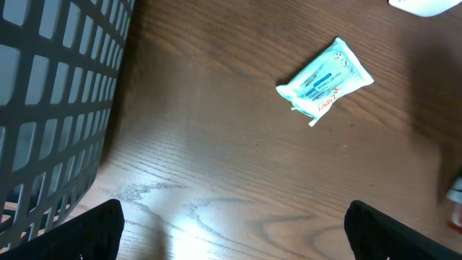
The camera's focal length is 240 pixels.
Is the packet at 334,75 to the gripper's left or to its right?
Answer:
right
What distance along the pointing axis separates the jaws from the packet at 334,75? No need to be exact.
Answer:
~27 cm
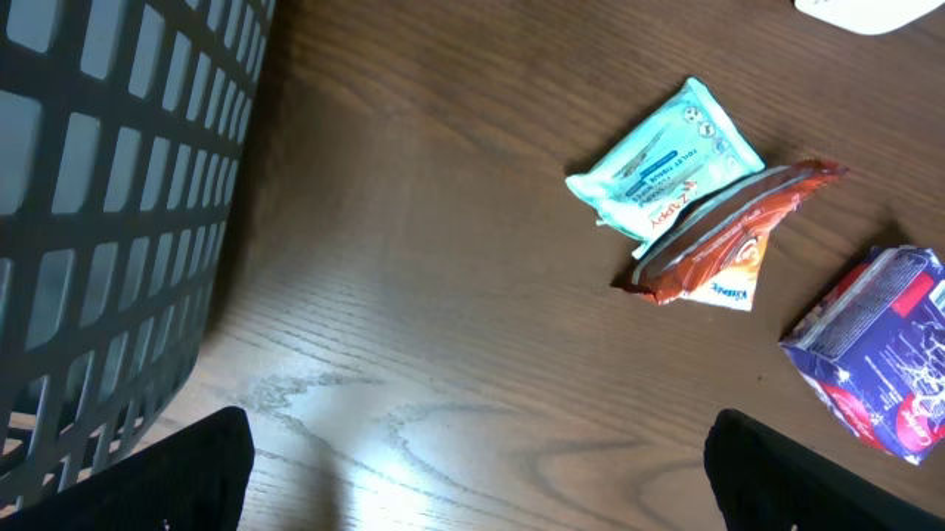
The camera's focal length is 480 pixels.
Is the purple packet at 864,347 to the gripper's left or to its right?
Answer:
right
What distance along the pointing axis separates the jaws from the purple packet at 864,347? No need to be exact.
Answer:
~22 cm
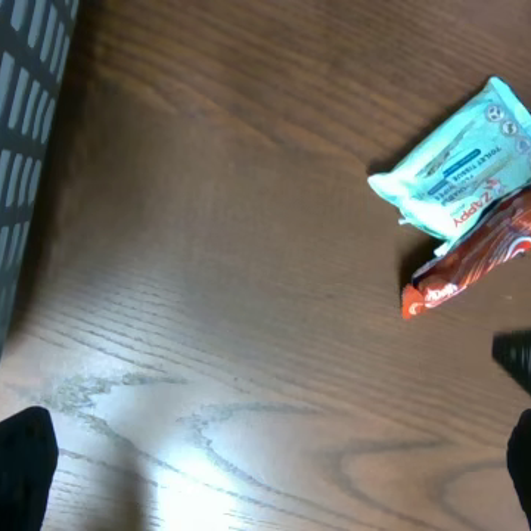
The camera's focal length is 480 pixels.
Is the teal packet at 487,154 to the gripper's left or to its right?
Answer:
right
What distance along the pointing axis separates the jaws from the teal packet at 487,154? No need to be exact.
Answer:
~27 cm
